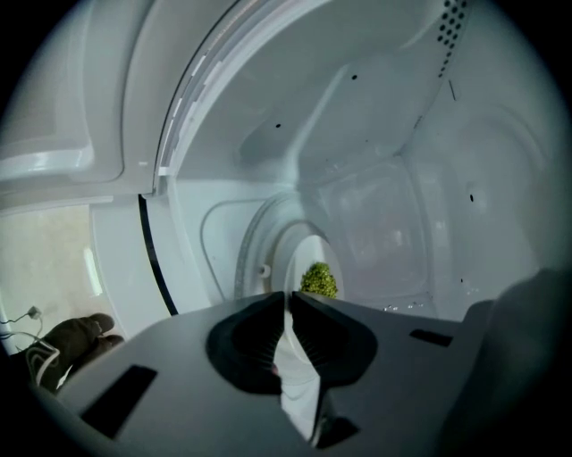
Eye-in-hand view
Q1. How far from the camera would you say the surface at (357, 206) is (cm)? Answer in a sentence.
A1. It's roughly 21.9 cm from the lens.

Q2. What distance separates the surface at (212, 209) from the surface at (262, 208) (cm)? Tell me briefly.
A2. 5.2 cm

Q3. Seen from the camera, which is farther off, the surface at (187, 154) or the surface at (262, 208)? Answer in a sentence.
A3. The surface at (262, 208) is the more distant one.

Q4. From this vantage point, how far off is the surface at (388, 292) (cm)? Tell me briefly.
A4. Around 21.4 cm.

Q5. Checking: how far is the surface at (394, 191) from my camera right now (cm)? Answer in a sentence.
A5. The surface at (394, 191) sits about 18.0 cm away.

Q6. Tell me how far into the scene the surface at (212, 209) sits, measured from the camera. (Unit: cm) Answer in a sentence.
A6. I'd say 9.5 cm.

